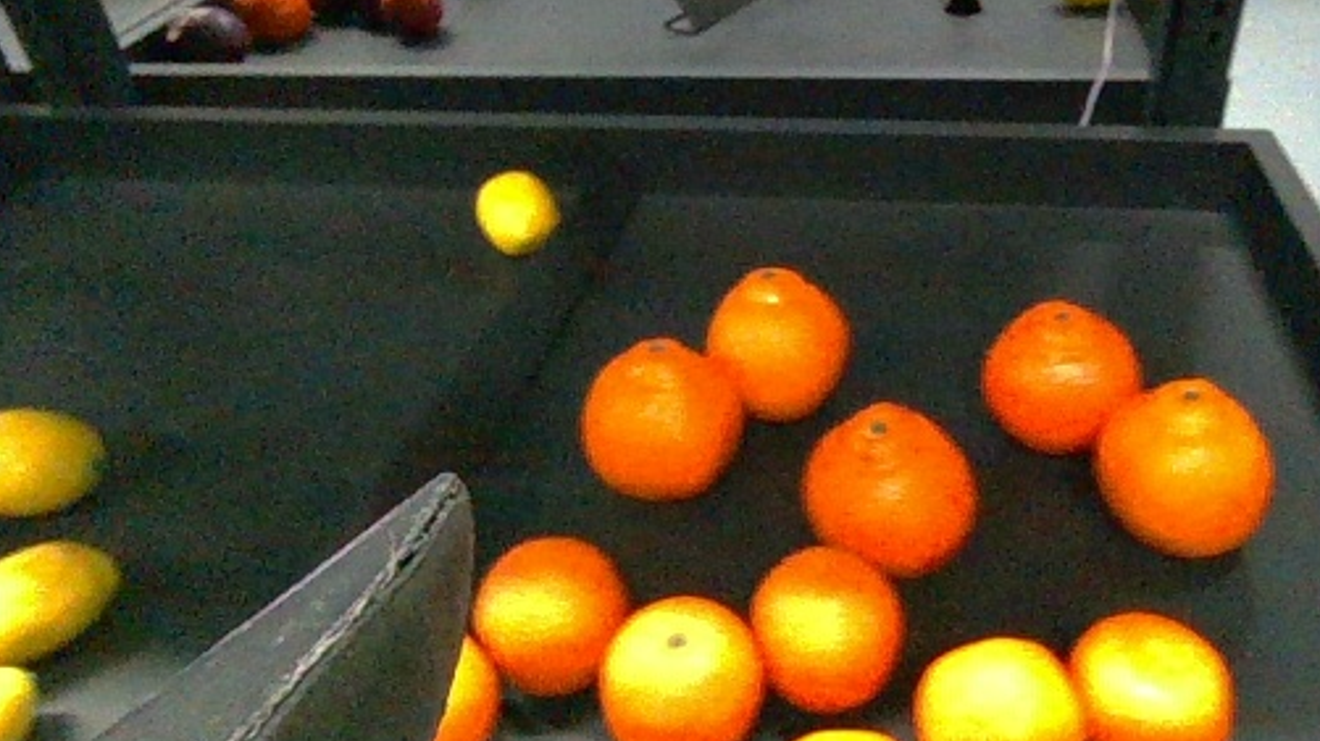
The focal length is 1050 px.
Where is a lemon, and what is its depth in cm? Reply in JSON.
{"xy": [516, 208], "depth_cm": 87.8}
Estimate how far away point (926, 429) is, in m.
0.590
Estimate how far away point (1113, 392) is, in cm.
62.8
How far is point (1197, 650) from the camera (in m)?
0.484
